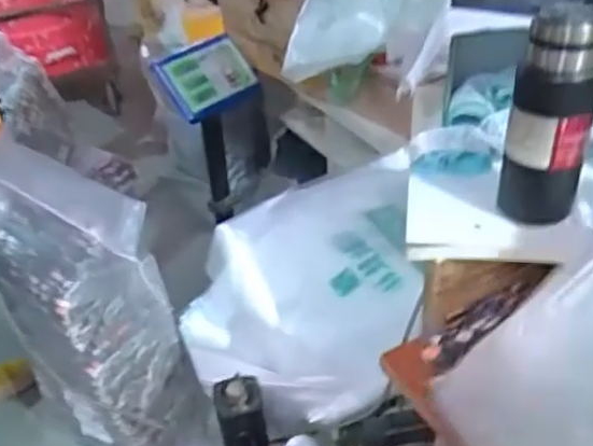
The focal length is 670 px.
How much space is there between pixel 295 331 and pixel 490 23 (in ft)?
1.771

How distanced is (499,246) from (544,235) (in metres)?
0.050

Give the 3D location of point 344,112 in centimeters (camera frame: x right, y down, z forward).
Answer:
(10.9, -24.1, 153.2)

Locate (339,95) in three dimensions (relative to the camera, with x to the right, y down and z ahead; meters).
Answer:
(0.095, -0.274, 1.507)

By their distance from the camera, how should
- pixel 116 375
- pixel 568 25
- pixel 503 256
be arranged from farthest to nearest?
pixel 116 375 > pixel 503 256 > pixel 568 25

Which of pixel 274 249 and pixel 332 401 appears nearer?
pixel 332 401

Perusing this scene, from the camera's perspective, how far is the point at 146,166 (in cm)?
203.7

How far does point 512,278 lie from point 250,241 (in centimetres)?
59.4

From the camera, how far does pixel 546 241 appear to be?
705mm

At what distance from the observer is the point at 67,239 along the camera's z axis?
3.183 feet

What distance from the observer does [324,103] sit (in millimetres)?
1596

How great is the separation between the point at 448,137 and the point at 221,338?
543 millimetres

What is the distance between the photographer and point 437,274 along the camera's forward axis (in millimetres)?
729

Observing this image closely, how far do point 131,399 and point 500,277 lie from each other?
66.2cm

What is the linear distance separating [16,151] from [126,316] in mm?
293

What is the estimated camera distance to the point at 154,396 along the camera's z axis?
115.4cm

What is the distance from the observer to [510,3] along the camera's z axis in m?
0.771

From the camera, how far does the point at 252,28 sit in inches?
61.68

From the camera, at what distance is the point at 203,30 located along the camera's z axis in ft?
6.713

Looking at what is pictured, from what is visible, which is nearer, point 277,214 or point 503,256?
point 503,256

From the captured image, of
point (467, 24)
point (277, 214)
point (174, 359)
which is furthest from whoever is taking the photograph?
point (277, 214)

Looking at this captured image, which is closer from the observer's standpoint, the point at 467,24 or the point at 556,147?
the point at 556,147

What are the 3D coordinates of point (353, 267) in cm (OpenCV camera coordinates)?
(9.7, 7.7, 112.4)
